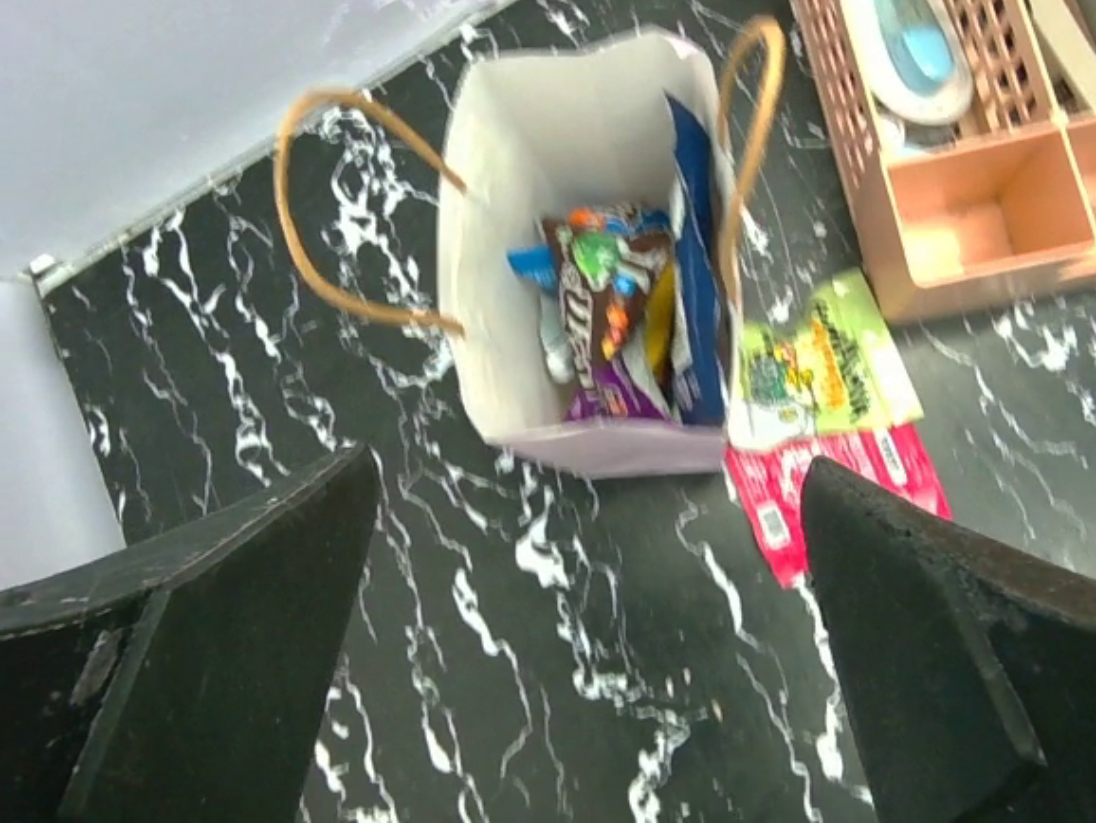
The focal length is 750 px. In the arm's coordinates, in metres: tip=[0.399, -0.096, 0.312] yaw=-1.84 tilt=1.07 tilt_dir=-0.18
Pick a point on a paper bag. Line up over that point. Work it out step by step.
Paper bag: pixel (562, 131)
Where the gripper would land: (674, 498)
Offset right in the picture: about -0.037 m
Offset up in the picture: about 0.155 m
Picture right, in the arm's axes = (cos(yaw), sin(yaw)) = (cos(-1.84), sin(-1.84)) = (-0.266, -0.964)
Picture up, in the arm's axes = (-sin(yaw), cos(yaw)) = (0.964, -0.266)
Move = offset right * picture right + offset up * picture up = -0.037 * (-0.266, -0.964) + 0.155 * (0.964, -0.266) = (0.159, -0.006) m
Target = tip + move = (0.399, -0.096) + (0.159, -0.006) = (0.558, -0.102) m
Length of the move = sqrt(0.159^2 + (-0.006)^2) = 0.159 m
Lined up before the move (within 0.02 m)? 0.159 >= 0.02, so no
